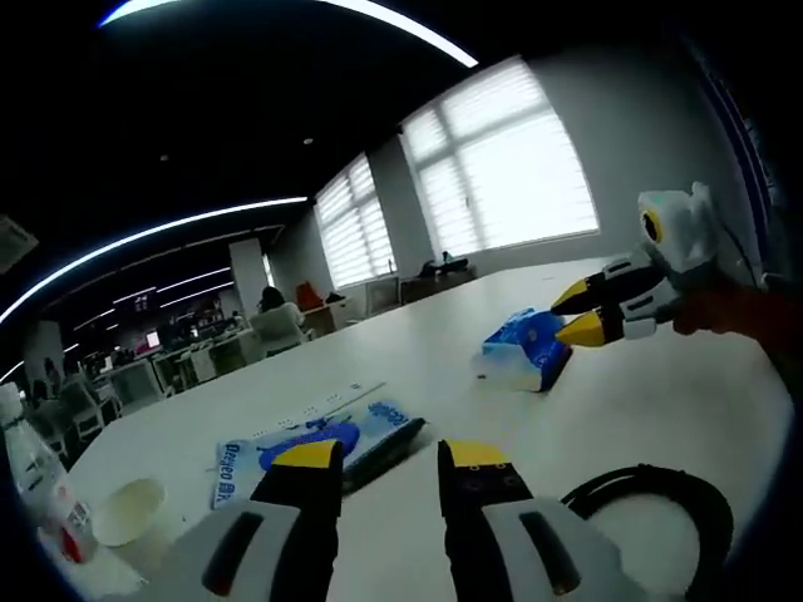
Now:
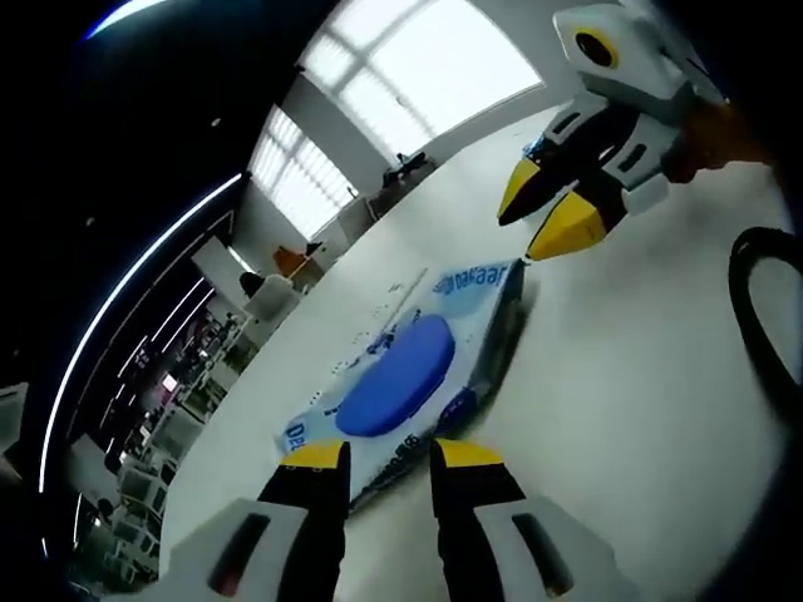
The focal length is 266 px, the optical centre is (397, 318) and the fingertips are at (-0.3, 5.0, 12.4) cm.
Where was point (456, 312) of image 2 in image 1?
[369, 431]
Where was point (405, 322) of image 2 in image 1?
[337, 419]
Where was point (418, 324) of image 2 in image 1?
[343, 426]
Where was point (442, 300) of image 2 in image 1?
[367, 417]
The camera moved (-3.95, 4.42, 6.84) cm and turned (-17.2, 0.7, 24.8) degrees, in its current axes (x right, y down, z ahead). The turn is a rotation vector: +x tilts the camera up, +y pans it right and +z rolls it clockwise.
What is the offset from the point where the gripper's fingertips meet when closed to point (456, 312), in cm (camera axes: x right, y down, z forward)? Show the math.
Match in image 1: (369, 431)
Lens distortion: small
With the camera's turn undone = (369, 431) rotated by (17.2, -0.7, -24.8) degrees = (398, 349)
Shift in x = 398 - 456 = -58 px
Pixels from centre = 398 - 397 = 1 px
Depth = (focal length * move right - pixels from centre * move ahead) / shift = (266 * (-3.95) - 1 * 6.84) / (-58) = (-1050.7 - 6.84) / (-58) = -1057.54 / (-58) = 18.2 cm
Right of the camera = (x - centre x) * depth / focal length = (456 - 397) * 18.2 / 266 = 4.0 cm
Down from the camera = (y - centre y) * depth / focal length = (312 - 318) * 18.2 / 266 = -0.4 cm
From the fingertips = (right, down, depth) - fingertips = (4.0, -0.4, 18.2) - (-0.3, 5.0, 12.4) = (4.3, -5.4, 5.8) cm
Is that point where the fingertips would close? no
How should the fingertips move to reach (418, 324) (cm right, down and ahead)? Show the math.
Match in image 1: (343, 426)
Lens distortion: small
With the camera's turn undone = (343, 426) rotated by (17.2, -0.7, -24.8) degrees = (374, 355)
Shift in x = 374 - 418 = -44 px
Pixels from centre = 374 - 397 = -23 px
Depth = (focal length * move right - pixels from centre * move ahead) / shift = (266 * (-3.95) - (-23) * 6.84) / (-44) = (-1050.7 - (-157.32)) / (-44) = -893.38 / (-44) = 20.3 cm
Right of the camera = (x - centre x) * depth / focal length = (418 - 397) * 20.3 / 266 = 1.6 cm
Down from the camera = (y - centre y) * depth / focal length = (324 - 318) * 20.3 / 266 = 0.5 cm
From the fingertips = (right, down, depth) - fingertips = (1.6, 0.5, 20.3) - (-0.3, 5.0, 12.4) = (1.9, -4.5, 7.9) cm
Is that point where the fingertips would close? no
